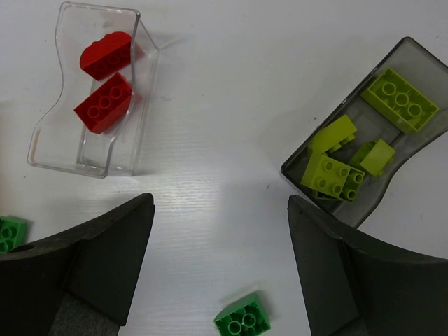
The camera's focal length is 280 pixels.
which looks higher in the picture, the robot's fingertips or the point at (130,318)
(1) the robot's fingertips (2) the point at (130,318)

1

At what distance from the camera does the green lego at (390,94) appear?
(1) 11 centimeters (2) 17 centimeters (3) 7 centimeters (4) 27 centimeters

4

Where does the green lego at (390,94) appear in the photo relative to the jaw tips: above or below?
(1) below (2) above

2

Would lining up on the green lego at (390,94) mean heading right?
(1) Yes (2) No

1

